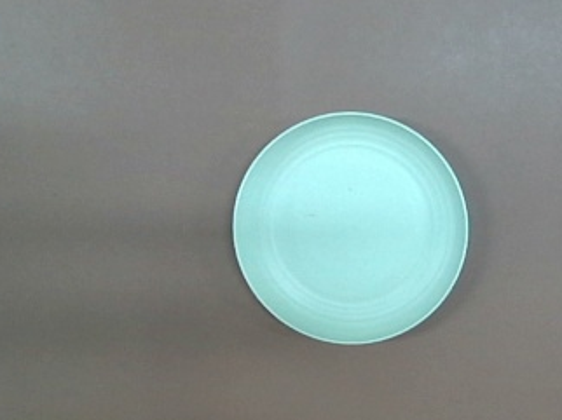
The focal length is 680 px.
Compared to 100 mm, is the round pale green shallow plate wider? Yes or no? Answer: yes
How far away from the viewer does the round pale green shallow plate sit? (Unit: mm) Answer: 659
